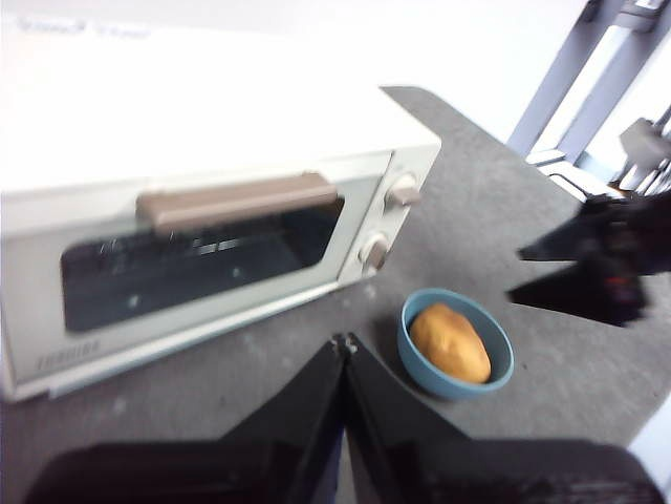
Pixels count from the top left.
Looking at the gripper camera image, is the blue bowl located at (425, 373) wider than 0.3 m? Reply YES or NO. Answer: NO.
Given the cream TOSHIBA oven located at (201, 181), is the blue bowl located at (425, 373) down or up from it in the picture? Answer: down
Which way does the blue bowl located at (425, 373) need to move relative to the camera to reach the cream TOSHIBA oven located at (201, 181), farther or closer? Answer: closer
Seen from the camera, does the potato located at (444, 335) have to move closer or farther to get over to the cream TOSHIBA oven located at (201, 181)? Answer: closer
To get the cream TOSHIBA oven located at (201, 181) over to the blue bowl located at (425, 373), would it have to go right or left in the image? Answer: right
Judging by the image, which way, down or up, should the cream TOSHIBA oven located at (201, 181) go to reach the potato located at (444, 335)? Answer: down
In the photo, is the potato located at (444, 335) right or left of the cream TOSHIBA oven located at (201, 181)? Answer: right
